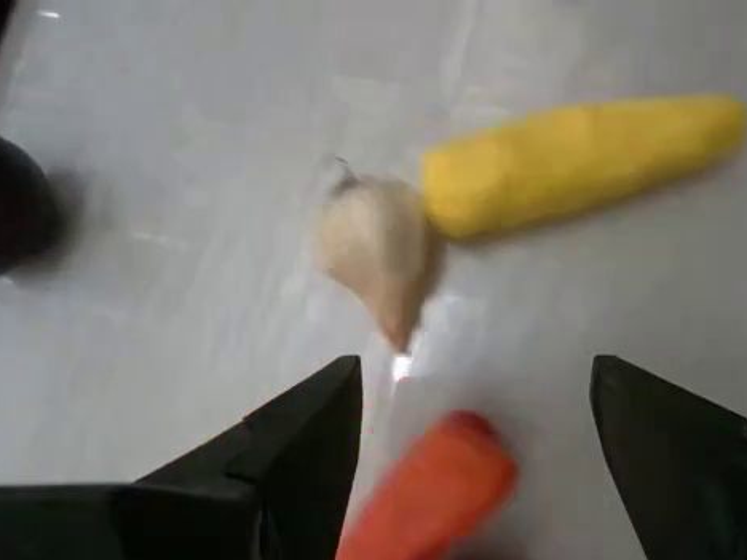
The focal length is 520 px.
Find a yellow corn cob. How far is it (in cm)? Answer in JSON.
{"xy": [546, 166], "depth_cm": 17.9}
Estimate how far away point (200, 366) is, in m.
0.227
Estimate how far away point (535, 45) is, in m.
0.223
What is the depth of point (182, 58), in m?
0.248
